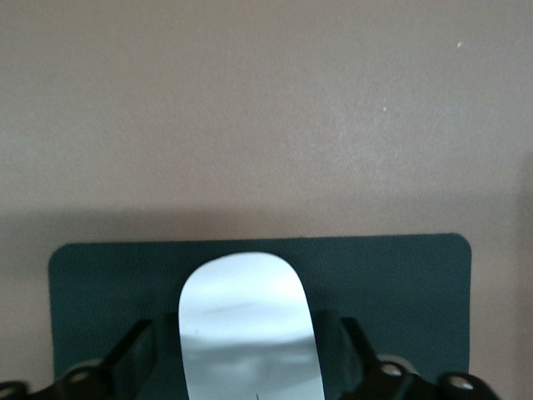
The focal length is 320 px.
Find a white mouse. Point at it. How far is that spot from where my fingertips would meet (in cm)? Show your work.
Where the fingertips would meet: pixel (248, 325), depth: about 16.4 cm
White mouse: pixel (250, 325), depth: about 14.0 cm
Forward = object depth - fingertip depth = 14.0 - 16.4 = -2.4 cm
Right of the fingertips: about 0.2 cm
Down from the fingertips: about -0.9 cm
Distance = sqrt(forward^2 + right^2 + down^2) = sqrt((-2.4)^2 + 0.2^2 + (-0.9)^2) = 2.6 cm
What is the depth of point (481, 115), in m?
0.16
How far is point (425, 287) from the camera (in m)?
0.16
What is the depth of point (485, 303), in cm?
16.5
